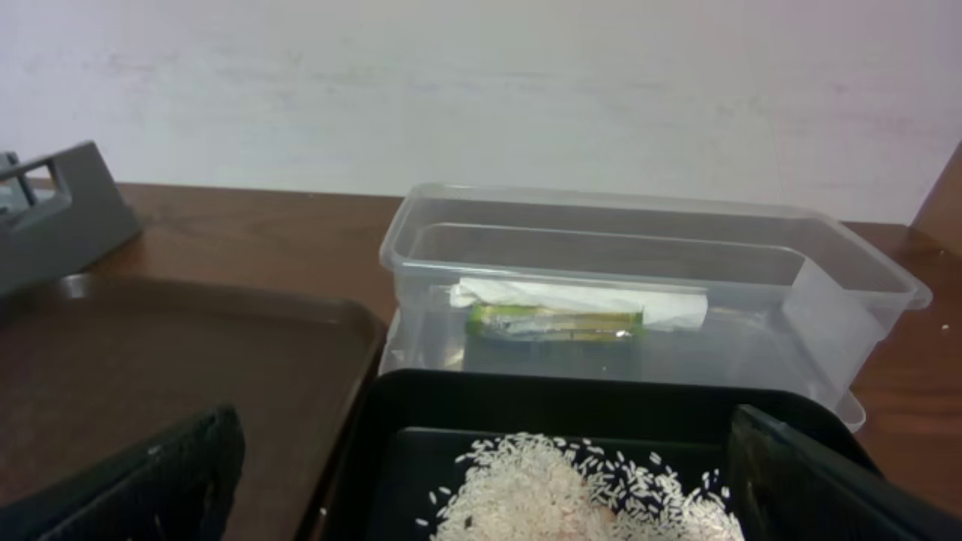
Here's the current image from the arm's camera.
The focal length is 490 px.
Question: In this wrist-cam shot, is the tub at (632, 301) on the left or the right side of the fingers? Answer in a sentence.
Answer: To grasp the tub at (632, 301), the jaws have to slide right.

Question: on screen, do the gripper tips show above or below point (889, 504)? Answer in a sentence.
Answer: The gripper tips appear above point (889, 504) in the photo.

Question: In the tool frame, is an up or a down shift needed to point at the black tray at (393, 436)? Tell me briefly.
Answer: It's down in the gripper's frame.

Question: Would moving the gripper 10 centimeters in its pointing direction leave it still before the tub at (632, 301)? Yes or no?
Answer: yes

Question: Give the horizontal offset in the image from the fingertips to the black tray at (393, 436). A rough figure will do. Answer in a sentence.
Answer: Centering the tool tip on the black tray at (393, 436) calls for a sideways translation of 5 centimeters left.

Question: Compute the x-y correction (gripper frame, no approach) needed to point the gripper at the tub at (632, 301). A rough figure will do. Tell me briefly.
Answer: Move 11 centimeters right and 10 centimeters down.

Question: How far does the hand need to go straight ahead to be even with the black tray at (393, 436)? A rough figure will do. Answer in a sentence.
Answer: For the fingertips to be even with the black tray at (393, 436), the arm must advance 16 centimeters.

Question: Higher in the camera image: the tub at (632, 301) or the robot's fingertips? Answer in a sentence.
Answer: The tub at (632, 301) is higher in the camera image.

